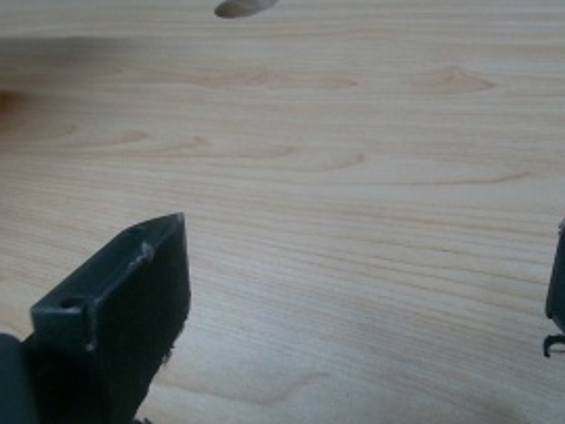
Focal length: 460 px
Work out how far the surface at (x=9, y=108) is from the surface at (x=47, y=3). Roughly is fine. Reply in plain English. It comes to 20 cm.
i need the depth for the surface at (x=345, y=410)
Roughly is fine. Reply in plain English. 12 cm, roughly.
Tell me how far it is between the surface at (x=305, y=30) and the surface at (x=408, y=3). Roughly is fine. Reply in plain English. roughly 7 cm
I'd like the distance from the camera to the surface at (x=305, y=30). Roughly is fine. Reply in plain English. That's 30 cm.
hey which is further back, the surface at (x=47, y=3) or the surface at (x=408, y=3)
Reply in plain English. The farther one is the surface at (x=47, y=3).
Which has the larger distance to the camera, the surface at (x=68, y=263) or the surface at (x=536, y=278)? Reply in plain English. The surface at (x=68, y=263) is more distant.
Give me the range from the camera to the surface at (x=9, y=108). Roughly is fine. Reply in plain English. It's 30 cm away.
